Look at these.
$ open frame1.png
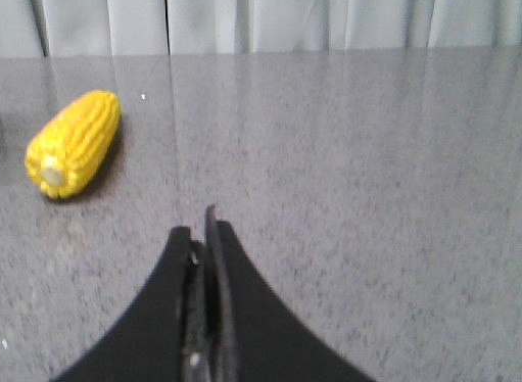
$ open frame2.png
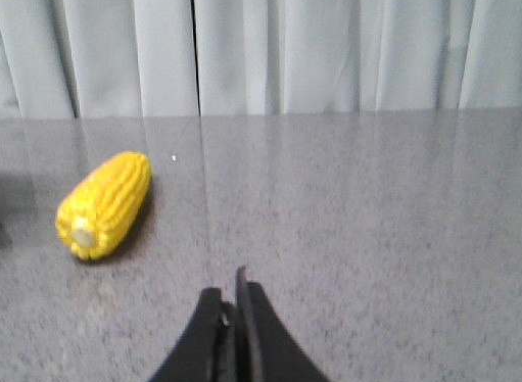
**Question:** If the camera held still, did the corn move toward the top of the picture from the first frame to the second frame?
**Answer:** No

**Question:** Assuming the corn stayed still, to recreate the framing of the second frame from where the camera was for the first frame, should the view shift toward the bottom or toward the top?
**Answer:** Toward the top

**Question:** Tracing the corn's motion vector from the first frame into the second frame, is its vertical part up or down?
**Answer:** Down

